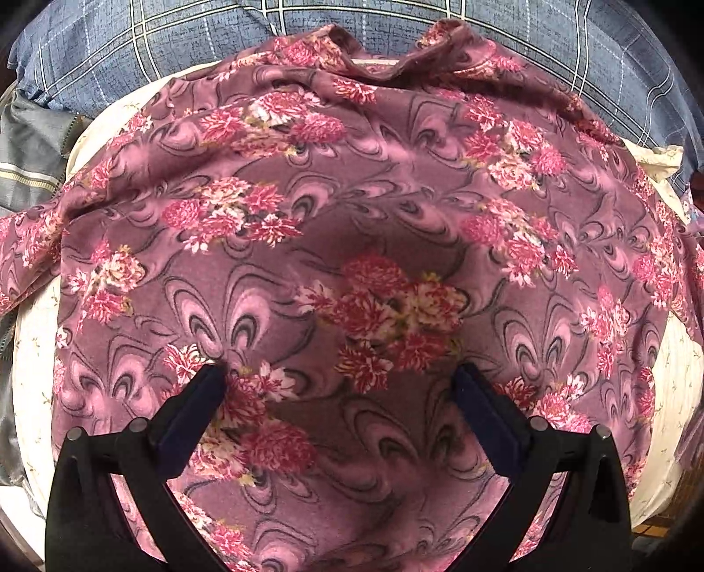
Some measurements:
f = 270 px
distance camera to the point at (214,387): 9.1 cm
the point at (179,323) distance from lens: 10.4 cm
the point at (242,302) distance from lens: 10.8 cm
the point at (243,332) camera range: 10.6 cm
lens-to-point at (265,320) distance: 10.7 cm
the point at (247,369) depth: 10.3 cm
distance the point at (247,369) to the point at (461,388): 8.7 cm
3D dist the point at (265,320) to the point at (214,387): 3.5 cm
